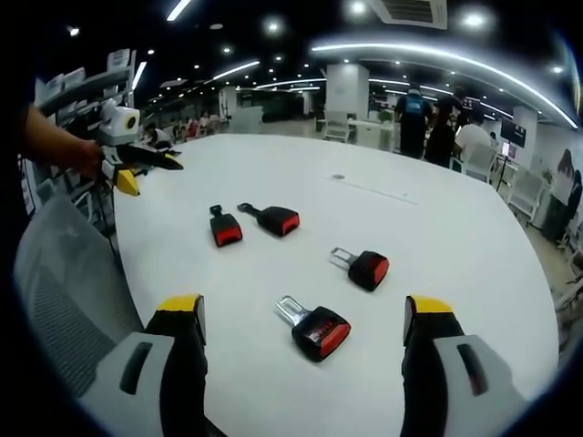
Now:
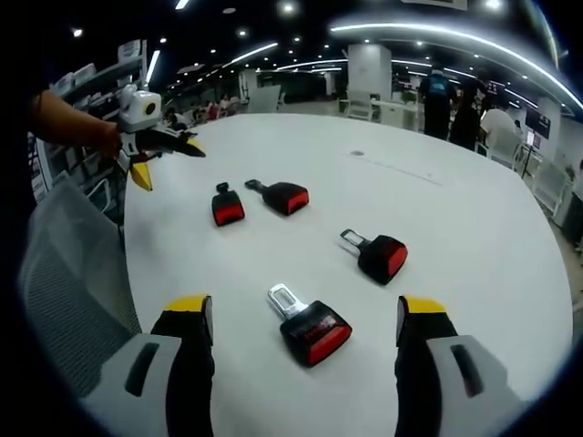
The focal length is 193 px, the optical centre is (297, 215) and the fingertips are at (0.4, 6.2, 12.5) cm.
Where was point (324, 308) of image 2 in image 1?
[327, 311]
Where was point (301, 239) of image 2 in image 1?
[296, 257]
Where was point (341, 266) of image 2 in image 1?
[333, 278]
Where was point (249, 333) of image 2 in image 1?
[263, 339]
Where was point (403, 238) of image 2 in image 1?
[384, 253]
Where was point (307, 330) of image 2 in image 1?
[316, 330]
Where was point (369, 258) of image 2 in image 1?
[357, 270]
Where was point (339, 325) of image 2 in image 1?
[341, 324]
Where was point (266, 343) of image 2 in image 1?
[279, 346]
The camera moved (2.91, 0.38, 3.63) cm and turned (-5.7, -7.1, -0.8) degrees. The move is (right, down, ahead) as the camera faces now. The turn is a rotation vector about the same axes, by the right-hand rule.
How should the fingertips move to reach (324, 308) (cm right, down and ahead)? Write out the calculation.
In image 1: (327, 311)
Lens distortion: small
With the camera's turn undone = (327, 311) rotated by (5.7, 7.1, 0.8) degrees = (349, 291)
Parallax in x = 349 - 324 = 25 px
Pixels from centre = 349 - 297 = 52 px
Depth = (focal length · move right - pixels from centre · move ahead) / parallax = (193 · 2.91 - 52 · 3.63) / 25 = (561.63 - 188.76) / 25 = 372.87 / 25 = 14.9 cm
Right of the camera ≈ 2.3 cm
Down from the camera ≈ 7.8 cm
Offset = (right, down, depth) - fingertips = (2.3, 7.8, 14.9) - (0.4, 6.2, 12.5) = (1.9, 1.6, 2.4) cm
Between the fingers? no
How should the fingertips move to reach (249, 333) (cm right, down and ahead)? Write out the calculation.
In image 1: (263, 339)
Lens distortion: large, but it has little effect on this depth
With the camera's turn undone = (263, 339) rotated by (5.7, 7.1, 0.8) degrees = (287, 312)
Parallax in x = 287 - 249 = 38 px
Pixels from centre = 287 - 297 = -10 px
Depth = (focal length · move right - pixels from centre · move ahead) / parallax = (193 · 2.91 - (-10) · 3.63) / 38 = (561.63 - (-36.3)) / 38 = 597.93 / 38 = 15.7 cm
Right of the camera ≈ -4.7 cm
Down from the camera ≈ 11.4 cm
Offset = (right, down, depth) - fingertips = (-4.7, 11.4, 15.7) - (0.4, 6.2, 12.5) = (-5.1, 5.2, 3.2) cm
Between the fingers? no
